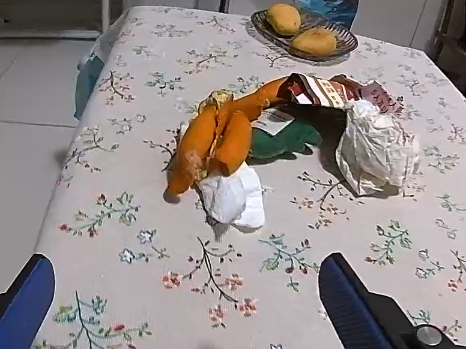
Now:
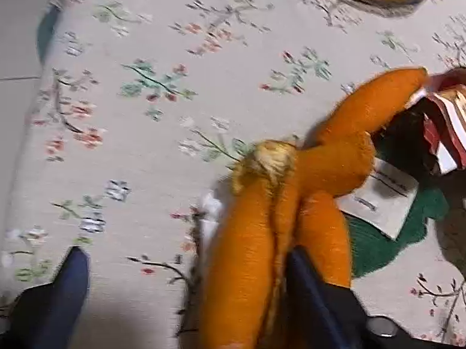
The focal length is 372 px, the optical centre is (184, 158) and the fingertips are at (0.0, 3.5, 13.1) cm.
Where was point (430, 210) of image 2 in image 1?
[307, 136]
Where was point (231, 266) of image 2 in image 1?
[195, 128]
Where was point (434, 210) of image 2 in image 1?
[309, 136]
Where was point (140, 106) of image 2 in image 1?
[155, 90]
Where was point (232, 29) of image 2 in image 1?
[210, 64]
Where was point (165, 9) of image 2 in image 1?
[173, 52]
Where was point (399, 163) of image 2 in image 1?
[284, 110]
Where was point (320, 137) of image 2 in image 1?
[245, 97]
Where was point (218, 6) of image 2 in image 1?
[204, 54]
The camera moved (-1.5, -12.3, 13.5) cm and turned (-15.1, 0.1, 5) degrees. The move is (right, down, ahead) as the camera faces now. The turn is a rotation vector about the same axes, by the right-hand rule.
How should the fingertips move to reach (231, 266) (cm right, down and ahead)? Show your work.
Same point in image 1: (195, 128)
Lens distortion: small
With the camera's turn undone = (195, 128) rotated by (15.1, -0.1, -5) degrees = (188, 24)
Parallax in y = 24 − 266 = -242 px
Pixels from centre = 24 − 158 = -134 px
Depth = (focal length × move down − pixels from centre × move ahead) / parallax = (372 × (-12.3) − (-134) × 13.5) / (-242) = (-4575.6 − (-1809)) / (-242) = -2766.6 / (-242) = 11.4 cm
Right of the camera = (x − centre x) × depth / focal length = (231 − 184) × 11.4 / 372 = 1.4 cm
Down from the camera = (y − centre y) × depth / focal length = (266 − 158) × 11.4 / 372 = 3.3 cm
Offset = (right, down, depth) − fingertips = (1.4, 3.3, 11.4) − (0.0, 3.5, 13.1) = (1.4, -0.2, -1.7) cm
Would closing now pinch that exact spot? yes
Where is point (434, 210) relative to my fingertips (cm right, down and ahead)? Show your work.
Same point in image 1: (309, 136)
Lens distortion: too large to triangulate
Depth ≈ 13.6 cm
Right of the camera ≈ 11.1 cm
Down from the camera ≈ 2.3 cm
Offset = (right, down, depth) − fingertips = (11.1, 2.3, 13.6) − (0.0, 3.5, 13.1) = (11.1, -1.2, 0.5) cm
Would closing now pinch that exact spot? no
